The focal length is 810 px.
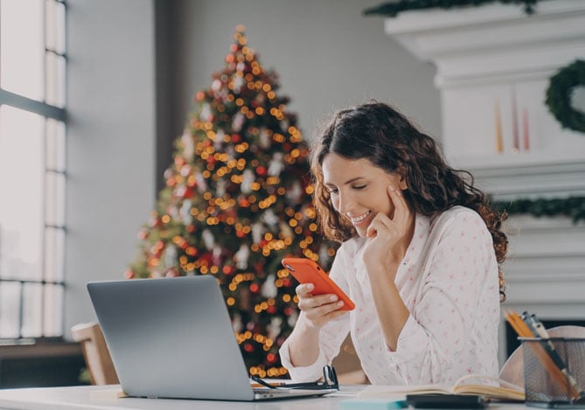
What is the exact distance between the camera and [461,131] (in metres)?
3.67

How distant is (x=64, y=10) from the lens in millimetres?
4852

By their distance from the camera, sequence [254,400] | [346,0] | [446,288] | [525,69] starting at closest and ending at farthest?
[254,400] → [446,288] → [525,69] → [346,0]

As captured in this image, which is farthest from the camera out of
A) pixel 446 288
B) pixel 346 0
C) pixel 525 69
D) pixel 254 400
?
pixel 346 0

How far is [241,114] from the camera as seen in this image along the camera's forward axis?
379 cm

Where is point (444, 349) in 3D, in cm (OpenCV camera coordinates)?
(29, 28, 155)

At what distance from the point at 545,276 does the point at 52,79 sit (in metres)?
3.01

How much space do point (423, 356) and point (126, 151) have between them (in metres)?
3.37

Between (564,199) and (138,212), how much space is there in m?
2.32

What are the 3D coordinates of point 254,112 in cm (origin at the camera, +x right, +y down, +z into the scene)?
(-18, -44, 381)

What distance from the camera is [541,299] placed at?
3.53 m

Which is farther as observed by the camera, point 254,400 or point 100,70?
point 100,70

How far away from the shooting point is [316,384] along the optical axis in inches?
60.2

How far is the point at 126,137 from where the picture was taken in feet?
15.2

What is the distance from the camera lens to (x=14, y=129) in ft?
14.5

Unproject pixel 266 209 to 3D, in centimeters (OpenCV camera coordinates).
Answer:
(-12, 2, 368)

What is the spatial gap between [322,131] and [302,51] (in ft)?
8.53

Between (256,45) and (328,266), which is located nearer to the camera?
(328,266)

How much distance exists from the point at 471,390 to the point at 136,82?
3772 mm

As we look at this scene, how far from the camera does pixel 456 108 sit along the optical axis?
368cm

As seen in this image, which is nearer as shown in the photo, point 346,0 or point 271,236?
point 271,236

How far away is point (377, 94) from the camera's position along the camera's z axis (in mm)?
4199

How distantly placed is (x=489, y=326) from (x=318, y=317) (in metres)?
0.40
